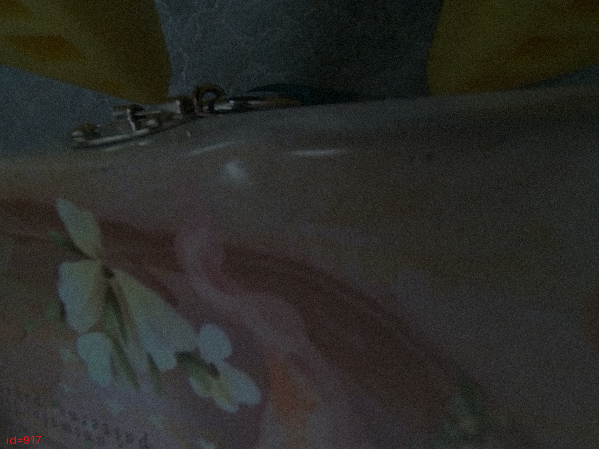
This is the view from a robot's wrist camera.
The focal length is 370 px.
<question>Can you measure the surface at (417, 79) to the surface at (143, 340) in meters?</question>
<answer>0.095</answer>
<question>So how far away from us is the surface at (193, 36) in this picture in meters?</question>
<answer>0.131</answer>
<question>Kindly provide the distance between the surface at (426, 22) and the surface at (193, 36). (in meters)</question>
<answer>0.080</answer>
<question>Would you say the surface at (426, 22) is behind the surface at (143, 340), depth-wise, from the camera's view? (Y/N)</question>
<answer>Y</answer>
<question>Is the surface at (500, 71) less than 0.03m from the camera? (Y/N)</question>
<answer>N</answer>
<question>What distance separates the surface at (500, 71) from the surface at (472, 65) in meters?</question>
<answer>0.006</answer>
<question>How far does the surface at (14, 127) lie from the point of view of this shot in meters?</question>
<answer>0.190</answer>
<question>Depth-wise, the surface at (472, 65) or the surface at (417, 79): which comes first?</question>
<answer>surface at (472, 65)</answer>
